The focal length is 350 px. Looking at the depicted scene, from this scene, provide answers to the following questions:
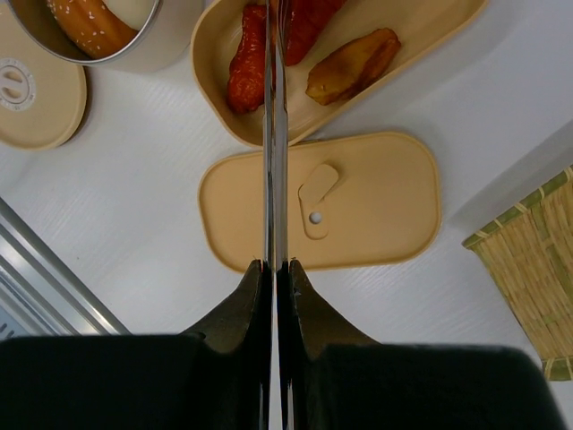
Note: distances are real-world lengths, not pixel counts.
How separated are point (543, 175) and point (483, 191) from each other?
0.130 feet

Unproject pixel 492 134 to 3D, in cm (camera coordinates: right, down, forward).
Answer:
(14.6, -5.9, 24.5)

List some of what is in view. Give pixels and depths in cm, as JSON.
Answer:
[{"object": "flat oblong lid", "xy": [385, 205], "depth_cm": 26.7}, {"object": "woven tray", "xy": [528, 260], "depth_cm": 24.2}, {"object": "box", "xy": [421, 37], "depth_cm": 23.3}]

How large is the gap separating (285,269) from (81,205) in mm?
274

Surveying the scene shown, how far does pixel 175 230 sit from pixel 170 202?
0.084 feet

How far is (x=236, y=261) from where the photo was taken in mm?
303

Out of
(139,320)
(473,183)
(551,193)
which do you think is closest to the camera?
(551,193)

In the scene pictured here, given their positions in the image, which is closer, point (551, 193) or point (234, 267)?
point (551, 193)

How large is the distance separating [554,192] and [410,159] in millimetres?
91

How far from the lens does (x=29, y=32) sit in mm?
223

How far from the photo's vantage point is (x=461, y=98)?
24.3 centimetres

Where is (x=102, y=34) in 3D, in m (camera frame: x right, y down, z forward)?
(-0.124, -0.124, 0.234)

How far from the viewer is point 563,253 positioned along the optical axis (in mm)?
242

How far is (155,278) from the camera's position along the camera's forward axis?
332mm

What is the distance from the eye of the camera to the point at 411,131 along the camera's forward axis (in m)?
0.26

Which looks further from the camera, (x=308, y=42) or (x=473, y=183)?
(x=473, y=183)

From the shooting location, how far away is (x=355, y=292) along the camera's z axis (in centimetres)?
29.7

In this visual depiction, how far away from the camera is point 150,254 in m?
0.33
